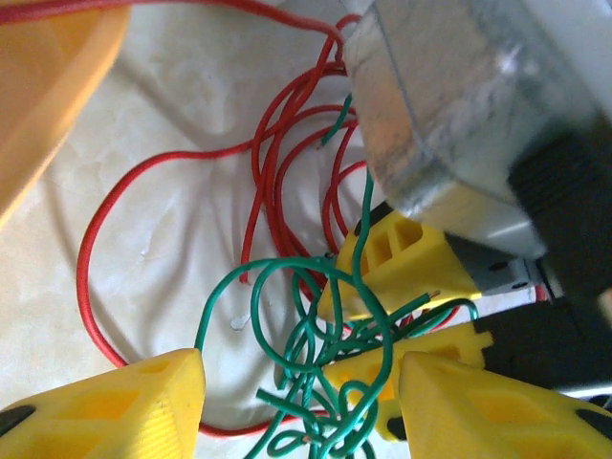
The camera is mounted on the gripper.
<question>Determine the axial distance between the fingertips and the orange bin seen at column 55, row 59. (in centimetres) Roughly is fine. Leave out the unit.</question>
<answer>7</answer>
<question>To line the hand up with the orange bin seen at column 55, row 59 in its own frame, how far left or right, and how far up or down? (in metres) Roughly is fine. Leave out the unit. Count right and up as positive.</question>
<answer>(-0.09, 0.07)</answer>
